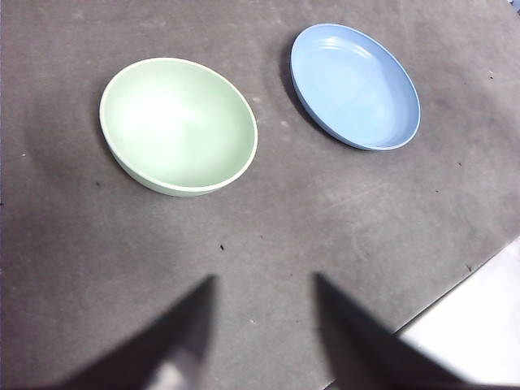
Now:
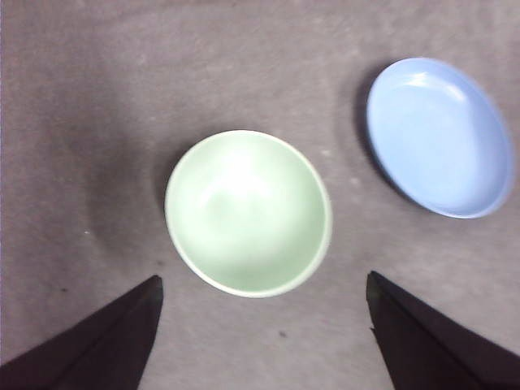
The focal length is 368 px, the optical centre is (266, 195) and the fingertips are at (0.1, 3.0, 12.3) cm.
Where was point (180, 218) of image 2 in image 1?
[113, 120]
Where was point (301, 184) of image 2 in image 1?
[232, 111]
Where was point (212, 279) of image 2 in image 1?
[148, 176]
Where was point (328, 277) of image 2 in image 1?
[264, 200]
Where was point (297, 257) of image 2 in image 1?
[230, 168]
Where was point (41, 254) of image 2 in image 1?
out of view
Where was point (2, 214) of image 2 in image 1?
out of view
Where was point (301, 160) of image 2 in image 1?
[230, 86]
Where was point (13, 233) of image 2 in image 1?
out of view
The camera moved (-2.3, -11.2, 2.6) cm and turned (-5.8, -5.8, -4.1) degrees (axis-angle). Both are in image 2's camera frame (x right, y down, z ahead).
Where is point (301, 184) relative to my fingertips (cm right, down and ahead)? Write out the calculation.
In image 1: (232, 111)
Lens distortion: small
With the camera's turn undone = (232, 111) rotated by (5.8, 5.8, 4.1) degrees = (277, 70)
Disparity in y = 70 - 184 = -114 px
Pixels from centre = 70 - 195 = -125 px
Depth = (focal length × move down - pixels from centre × move ahead) / disparity = (368 × (-11.2) - (-125) × 2.6) / (-114) = (-4121.6 - (-325)) / (-114) = -3796.6 / (-114) = 33.3 cm
Right of the camera = (x - centre x) × depth / focal length = (301 - 266) × 33.3 / 368 = 3.2 cm
Down from the camera = (y - centre y) × depth / focal length = (184 - 195) × 33.3 / 368 = -1.0 cm
From the fingertips = (right, down, depth) - fingertips = (3.2, -1.0, 33.3) - (0.1, 3.0, 12.3) = (3.1, -4.0, 21.0) cm
Between the fingers? no
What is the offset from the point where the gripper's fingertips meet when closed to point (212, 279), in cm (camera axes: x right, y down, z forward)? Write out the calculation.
In image 1: (148, 176)
Lens distortion: small
With the camera's turn undone = (148, 176) rotated by (5.8, 5.8, 4.1) degrees = (190, 132)
Disparity in y = 132 - 279 = -147 px
Pixels from centre = 132 - 195 = -63 px
Depth = (focal length × move down - pixels from centre × move ahead) / disparity = (368 × (-11.2) - (-63) × 2.6) / (-147) = (-4121.6 - (-163.8)) / (-147) = -3957.8 / (-147) = 26.9 cm
Right of the camera = (x - centre x) × depth / focal length = (212 - 266) × 26.9 / 368 = -3.9 cm
Down from the camera = (y - centre y) × depth / focal length = (279 - 195) × 26.9 / 368 = 6.1 cm
From the fingertips = (right, down, depth) - fingertips = (-3.9, 6.1, 26.9) - (0.1, 3.0, 12.3) = (-4.0, 3.1, 14.6) cm
Between the fingers? no
